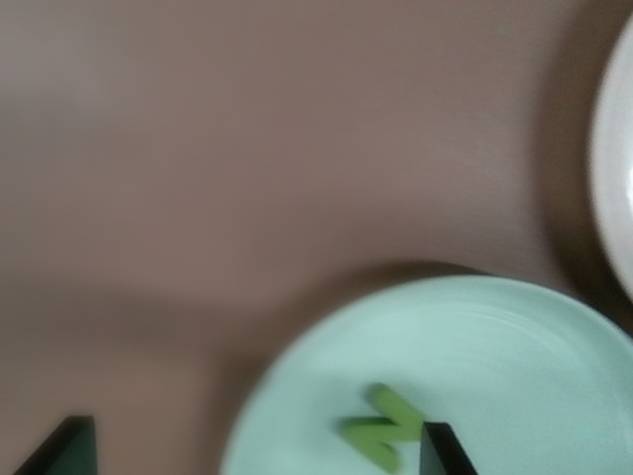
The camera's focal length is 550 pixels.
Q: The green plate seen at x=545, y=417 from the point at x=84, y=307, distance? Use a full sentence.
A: The real-world distance between the green plate seen at x=545, y=417 and the point at x=84, y=307 is approximately 8.3 inches.
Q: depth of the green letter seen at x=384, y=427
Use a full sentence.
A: The green letter seen at x=384, y=427 appears at a camera distance of 9.2 inches.
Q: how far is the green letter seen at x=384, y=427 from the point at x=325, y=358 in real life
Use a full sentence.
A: Going straight from the point at x=325, y=358 to the green letter seen at x=384, y=427 covers 1.5 inches.
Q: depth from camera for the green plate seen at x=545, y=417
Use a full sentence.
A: The distance from the camera to the green plate seen at x=545, y=417 is 10.0 inches.
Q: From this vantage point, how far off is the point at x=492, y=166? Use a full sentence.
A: The point at x=492, y=166 lies at roughly 9.5 inches from the camera.
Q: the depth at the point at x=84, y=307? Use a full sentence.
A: Along the camera's viewing axis, the point at x=84, y=307 is 9.1 inches out.
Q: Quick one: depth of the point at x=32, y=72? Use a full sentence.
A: The estimated depth of the point at x=32, y=72 from the camera is 8.5 inches.
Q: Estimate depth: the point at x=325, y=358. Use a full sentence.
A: In camera coordinates, the point at x=325, y=358 has a depth of 9.4 inches.
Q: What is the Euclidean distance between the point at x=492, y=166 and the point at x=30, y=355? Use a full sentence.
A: The actual distance between the point at x=492, y=166 and the point at x=30, y=355 is close to 8.5 inches.
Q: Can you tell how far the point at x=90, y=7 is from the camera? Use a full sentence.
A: The range from the camera to the point at x=90, y=7 is 8.5 inches.
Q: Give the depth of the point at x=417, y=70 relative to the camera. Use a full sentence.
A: The point at x=417, y=70 has a depth from the camera of 9.1 inches.
